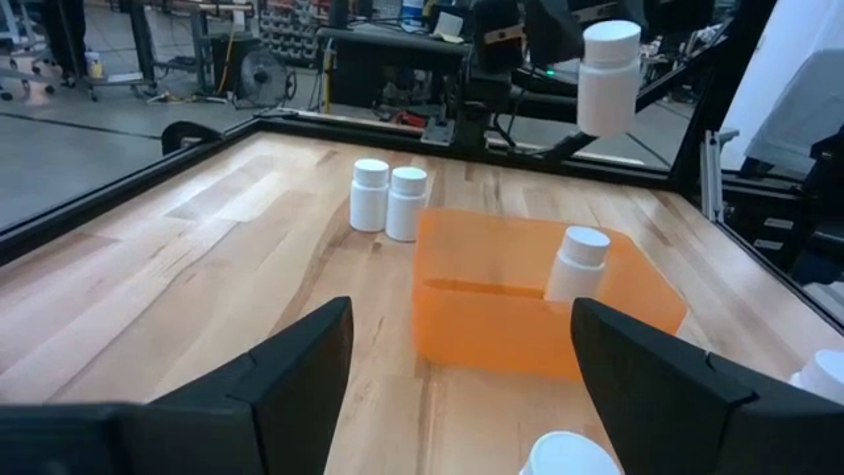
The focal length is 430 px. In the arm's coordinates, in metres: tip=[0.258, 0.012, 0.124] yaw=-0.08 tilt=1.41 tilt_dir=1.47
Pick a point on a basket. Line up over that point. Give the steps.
Basket: pixel (478, 323)
Spot straight below the gripper: below the picture
Error right in the picture ≈ 0.038 m
Error up in the picture ≈ 0.131 m
Picture right, in the arm's axes = (cos(yaw), sin(yaw)) = (cos(-0.08), sin(-0.08)) = (0.997, -0.080)
Picture up, in the arm's axes = (-sin(yaw), cos(yaw)) = (0.080, 0.997)
Move = error right × picture right + error up × picture up = 0.038 × (0.997, -0.080) + 0.131 × (0.080, 0.997) = (0.048, 0.128) m
Goal = tip + move = (0.258, 0.012) + (0.048, 0.128) = (0.306, 0.140) m
Distance to move = √(0.048² + 0.128²) = 0.137 m
Lined up before the move (within 0.02 m)? 0.137 ≥ 0.02, so no
